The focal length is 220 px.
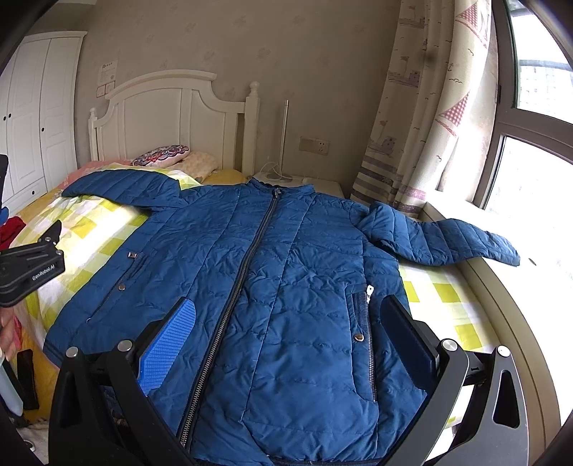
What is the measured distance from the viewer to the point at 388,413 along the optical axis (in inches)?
6.22

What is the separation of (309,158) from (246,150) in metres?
0.380

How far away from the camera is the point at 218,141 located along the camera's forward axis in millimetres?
1229

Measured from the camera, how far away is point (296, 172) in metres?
1.321

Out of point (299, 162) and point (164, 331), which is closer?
point (164, 331)

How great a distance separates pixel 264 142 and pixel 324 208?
0.885 m

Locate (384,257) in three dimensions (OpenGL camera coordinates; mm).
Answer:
(184, -39, -391)

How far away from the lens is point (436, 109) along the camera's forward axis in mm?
459

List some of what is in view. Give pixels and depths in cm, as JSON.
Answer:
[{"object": "white headboard", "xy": [172, 115], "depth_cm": 114.6}, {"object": "nightstand", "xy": [327, 187], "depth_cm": 121.8}, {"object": "blue quilted jacket", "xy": [286, 269], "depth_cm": 34.1}]

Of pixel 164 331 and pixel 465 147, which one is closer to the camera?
pixel 164 331

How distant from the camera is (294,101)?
1.113 meters

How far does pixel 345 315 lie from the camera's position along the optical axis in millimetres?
276

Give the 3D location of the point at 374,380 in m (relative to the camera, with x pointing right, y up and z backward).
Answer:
(0.100, -0.164, -0.200)

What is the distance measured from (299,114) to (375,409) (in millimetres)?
1333

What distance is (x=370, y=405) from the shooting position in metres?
0.170

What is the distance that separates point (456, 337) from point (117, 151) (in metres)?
2.111

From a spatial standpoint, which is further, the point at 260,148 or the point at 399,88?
the point at 260,148

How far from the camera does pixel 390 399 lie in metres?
0.172
